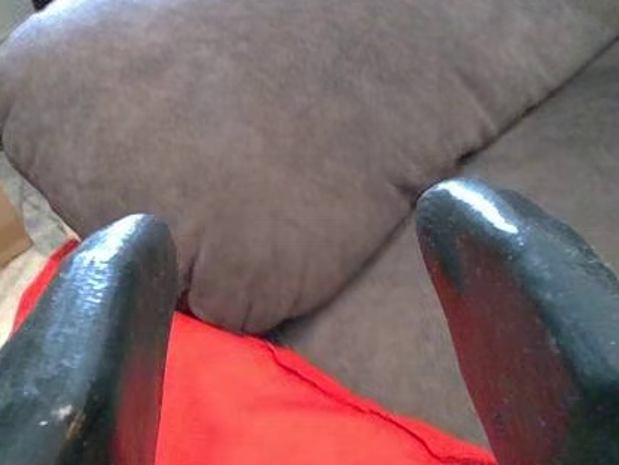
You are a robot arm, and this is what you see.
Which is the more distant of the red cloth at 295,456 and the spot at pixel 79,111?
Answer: The spot at pixel 79,111, it's more distant.
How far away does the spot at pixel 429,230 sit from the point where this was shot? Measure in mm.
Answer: Depth: 101 millimetres.
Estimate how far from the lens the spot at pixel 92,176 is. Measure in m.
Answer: Somewhere near 0.314 metres.
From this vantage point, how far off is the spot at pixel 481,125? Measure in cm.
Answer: Roughly 42.6 centimetres.
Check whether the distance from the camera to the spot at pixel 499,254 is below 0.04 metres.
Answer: No.
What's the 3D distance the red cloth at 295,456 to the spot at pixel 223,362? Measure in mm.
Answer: Best guess: 66 millimetres.
